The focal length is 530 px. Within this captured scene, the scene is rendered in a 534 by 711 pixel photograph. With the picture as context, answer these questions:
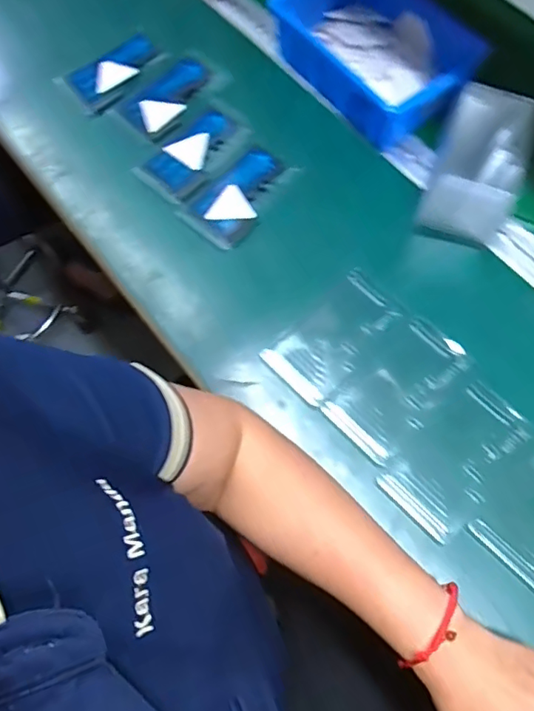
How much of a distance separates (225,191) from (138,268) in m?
0.12

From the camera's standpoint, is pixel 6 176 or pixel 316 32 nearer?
pixel 316 32

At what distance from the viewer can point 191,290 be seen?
0.53m

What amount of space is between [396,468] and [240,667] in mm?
217

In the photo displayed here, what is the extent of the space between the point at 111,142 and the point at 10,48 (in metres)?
0.50

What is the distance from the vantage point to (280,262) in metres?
0.53

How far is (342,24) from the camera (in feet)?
1.90

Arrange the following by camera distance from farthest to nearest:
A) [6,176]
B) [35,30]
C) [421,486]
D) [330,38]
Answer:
1. [35,30]
2. [6,176]
3. [330,38]
4. [421,486]

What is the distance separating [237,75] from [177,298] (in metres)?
0.27

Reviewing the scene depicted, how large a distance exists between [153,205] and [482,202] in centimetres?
32.3

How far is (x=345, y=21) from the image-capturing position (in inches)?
22.82

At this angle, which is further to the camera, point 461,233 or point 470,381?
point 461,233

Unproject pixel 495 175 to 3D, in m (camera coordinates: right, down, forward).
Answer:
(0.210, -0.166, 0.491)

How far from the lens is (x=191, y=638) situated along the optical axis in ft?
0.83

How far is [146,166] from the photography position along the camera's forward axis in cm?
56.3

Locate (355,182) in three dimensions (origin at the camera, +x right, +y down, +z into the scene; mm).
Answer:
(87, -170, 524)

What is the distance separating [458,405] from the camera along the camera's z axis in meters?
0.46

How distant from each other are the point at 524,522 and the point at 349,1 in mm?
548

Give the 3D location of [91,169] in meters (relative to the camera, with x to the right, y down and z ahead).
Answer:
(-0.191, -0.202, 0.581)

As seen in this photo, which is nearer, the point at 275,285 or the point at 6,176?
the point at 275,285

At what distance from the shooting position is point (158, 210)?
54.8 centimetres

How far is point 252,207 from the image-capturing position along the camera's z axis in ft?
1.77

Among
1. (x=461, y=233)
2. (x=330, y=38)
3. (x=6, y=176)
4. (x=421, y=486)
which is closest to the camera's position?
(x=421, y=486)
